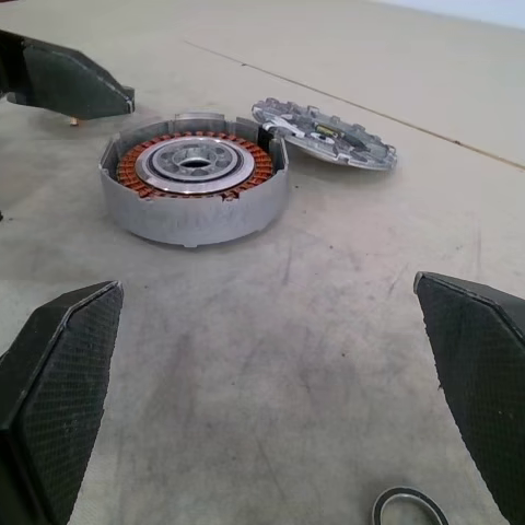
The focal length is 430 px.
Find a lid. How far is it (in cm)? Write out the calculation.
Pixel: (324, 128)
Edge pixels: (253, 106), (395, 166)
Apparent span = sqrt((395 - 253)**2 + (166 - 106)**2) = 154 px
True span ~ 8.7 cm
Depth = focal length * true span / apparent span = 430 * 8.7 / 154 = 24.3 cm
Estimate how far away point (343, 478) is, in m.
0.116
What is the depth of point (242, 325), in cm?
15.7
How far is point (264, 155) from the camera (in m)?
0.215
